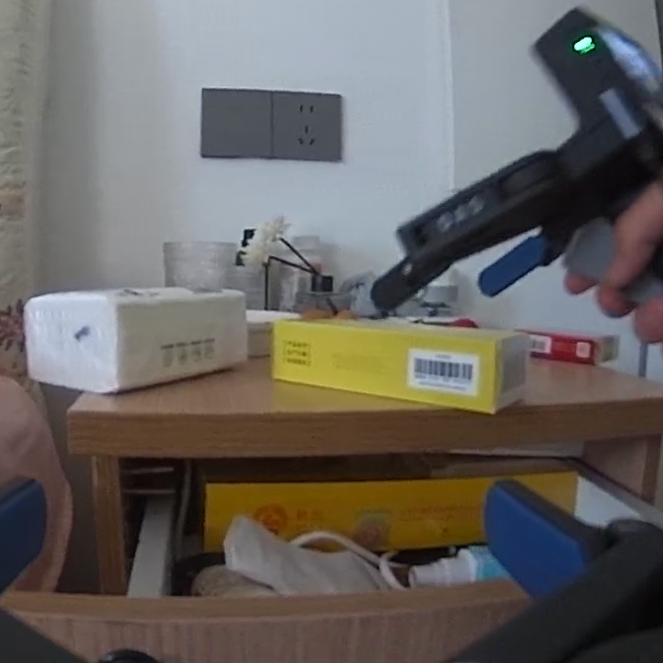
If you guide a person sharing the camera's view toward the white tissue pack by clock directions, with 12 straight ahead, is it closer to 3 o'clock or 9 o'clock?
9 o'clock.

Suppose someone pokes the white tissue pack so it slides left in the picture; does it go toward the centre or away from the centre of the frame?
Away from the centre.

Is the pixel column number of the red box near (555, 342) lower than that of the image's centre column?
No.

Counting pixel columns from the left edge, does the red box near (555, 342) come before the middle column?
No.

